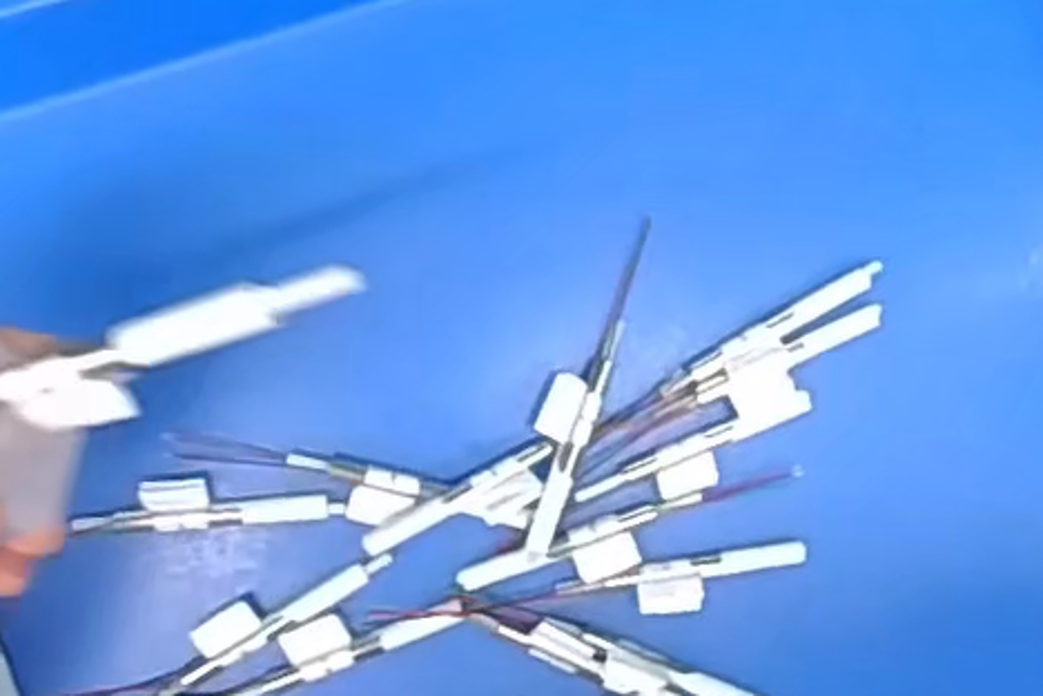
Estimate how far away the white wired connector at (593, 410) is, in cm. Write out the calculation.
Opposite edges: (646, 221), (529, 557)
True size: about 8.3 cm
Apparent size = sqrt((646 - 529)^2 + (557 - 221)^2) = 356 px
Focal length: about 1290 px
Distance from the camera = focal length * true size / apparent size = 1290 * 8.3 / 356 = 30.1 cm
